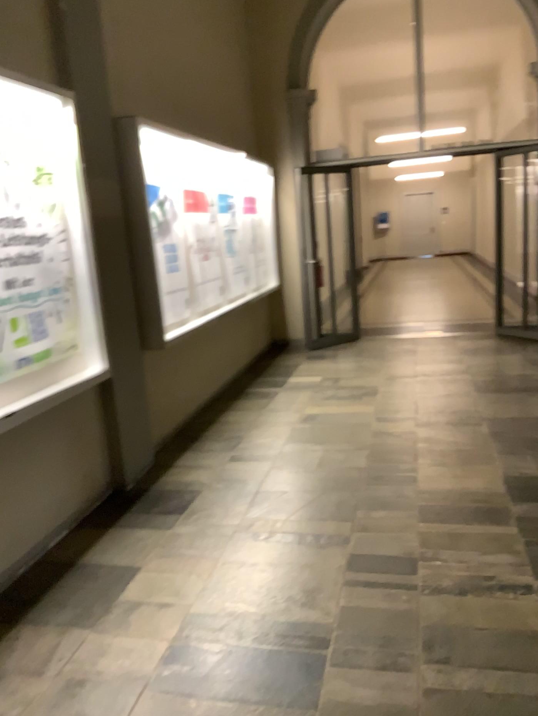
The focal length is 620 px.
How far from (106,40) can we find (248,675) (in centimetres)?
367

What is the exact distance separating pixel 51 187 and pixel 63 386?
3.27 ft

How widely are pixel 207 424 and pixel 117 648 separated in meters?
2.74

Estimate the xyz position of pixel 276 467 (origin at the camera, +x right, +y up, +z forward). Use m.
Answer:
(0.05, -0.70, 3.93)

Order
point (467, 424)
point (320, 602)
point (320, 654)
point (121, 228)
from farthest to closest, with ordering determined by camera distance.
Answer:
point (467, 424) → point (121, 228) → point (320, 602) → point (320, 654)

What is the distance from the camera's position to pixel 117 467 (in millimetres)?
3718

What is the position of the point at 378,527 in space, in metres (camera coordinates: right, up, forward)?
(0.53, -0.83, 3.04)

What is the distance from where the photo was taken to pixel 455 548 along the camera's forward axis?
9.14ft

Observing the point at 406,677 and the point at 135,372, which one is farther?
the point at 135,372

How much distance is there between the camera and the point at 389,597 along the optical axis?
2465mm

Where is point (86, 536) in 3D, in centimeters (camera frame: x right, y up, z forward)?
(-94, -92, 319)

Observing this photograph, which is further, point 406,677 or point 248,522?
point 248,522

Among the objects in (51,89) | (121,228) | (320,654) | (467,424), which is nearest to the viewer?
(320,654)

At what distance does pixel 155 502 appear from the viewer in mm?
3555

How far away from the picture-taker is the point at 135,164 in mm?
3946

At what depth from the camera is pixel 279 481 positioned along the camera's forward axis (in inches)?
145

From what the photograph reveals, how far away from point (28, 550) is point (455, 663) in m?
1.93

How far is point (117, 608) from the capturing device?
8.27ft

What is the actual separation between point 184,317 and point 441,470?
235 centimetres

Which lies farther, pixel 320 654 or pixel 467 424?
pixel 467 424

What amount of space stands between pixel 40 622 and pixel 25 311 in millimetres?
1344

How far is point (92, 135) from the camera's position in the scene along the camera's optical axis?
337 centimetres

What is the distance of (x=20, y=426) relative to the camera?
9.11ft
